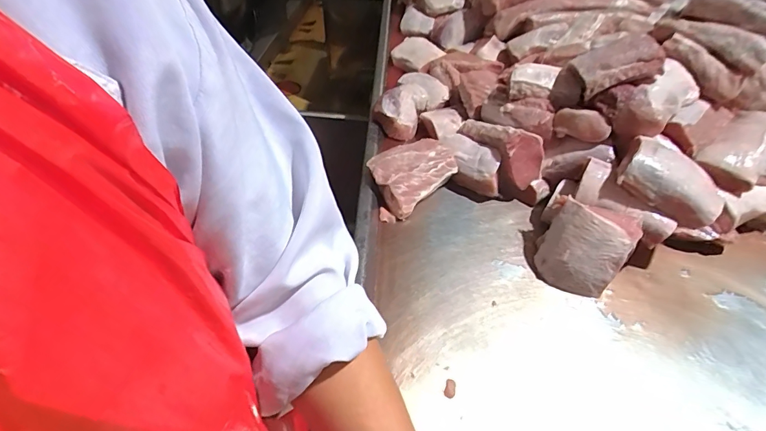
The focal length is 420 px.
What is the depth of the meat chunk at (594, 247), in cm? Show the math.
Opposite edges: (607, 209), (558, 289)
True size ≈ 16.3 cm
Size in the image = √((607 - 558)² + (289 - 209)²) = 94 px
Depth = focal length · true size / size in the image = 420 · 16.3 / 94 = 72.8 cm
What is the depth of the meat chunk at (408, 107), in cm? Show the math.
Opposite edges: (438, 79), (386, 134)
True size ≈ 19.0 cm
Size in the image = √((438 - 386)² + (134 - 79)²) = 76 px
Depth = focal length · true size / size in the image = 420 · 19.0 / 76 = 105.0 cm
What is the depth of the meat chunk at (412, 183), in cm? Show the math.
Opposite edges: (380, 191), (454, 154)
True size ≈ 17.2 cm
Size in the image = √((454 - 380)² + (191 - 154)²) = 83 px
Depth = focal length · true size / size in the image = 420 · 17.2 / 83 = 87.0 cm
